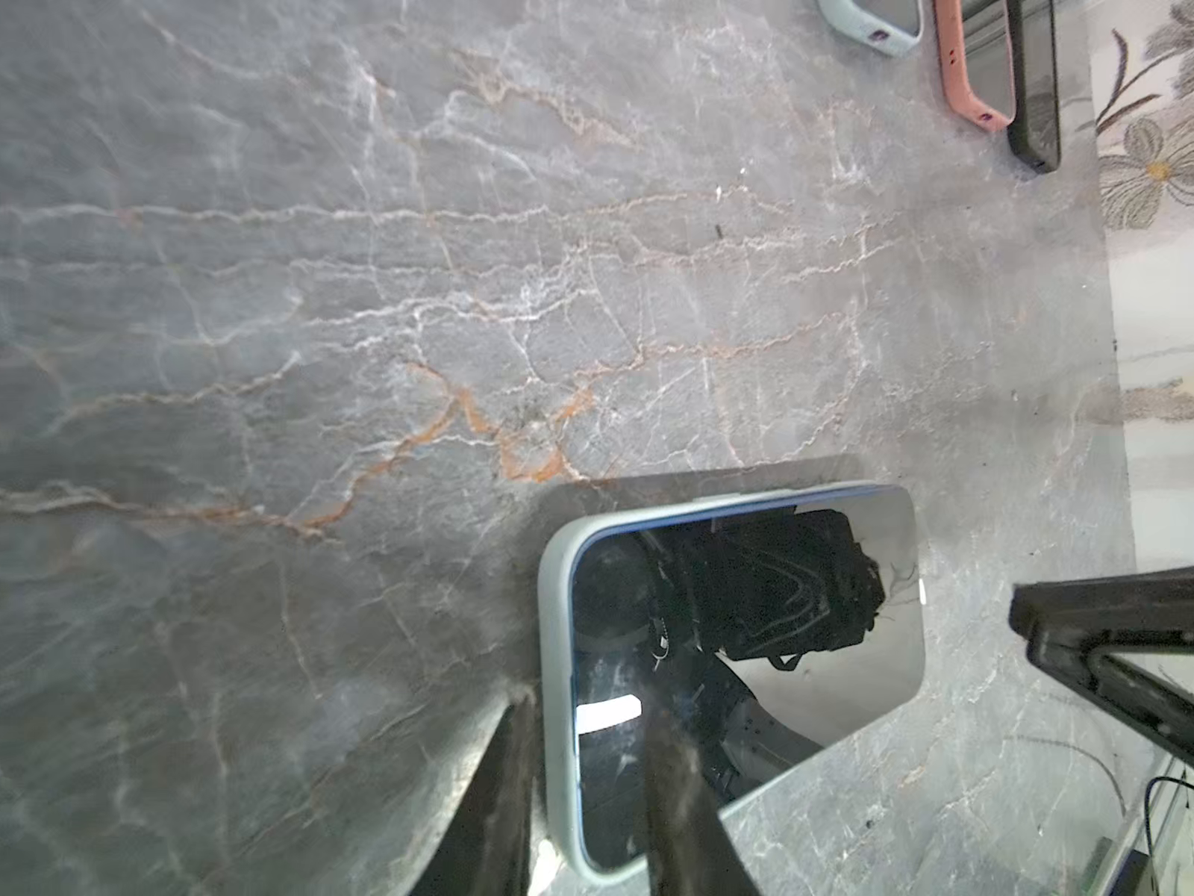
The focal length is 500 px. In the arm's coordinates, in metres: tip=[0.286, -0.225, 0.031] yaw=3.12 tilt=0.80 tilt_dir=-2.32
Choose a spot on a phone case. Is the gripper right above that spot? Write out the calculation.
Phone case: at (555, 699)
Going straight down, the gripper lands at: (549, 707)
Gap right in the image ≈ 0.002 m
Gap up in the image ≈ 0.001 m
Image right, in the arm's axes = (cos(yaw), sin(yaw)) = (cos(3.12), sin(3.12)) = (-1.000, 0.022)
Image up, in the arm's axes = (-sin(yaw), cos(yaw)) = (-0.022, -1.000)
Move = gap right × image right + gap up × image up = 0.002 × (-1.000, 0.022) + 0.001 × (-0.022, -1.000) = (-0.002, -0.001) m
Goal = tip + move = (0.286, -0.225) + (-0.002, -0.001) = (0.284, -0.226) m
Length of the move = √((-0.002)² + (-0.001)²) = 0.002 m
Lined up (within 0.02 m)? 0.002 < 0.02, so yes
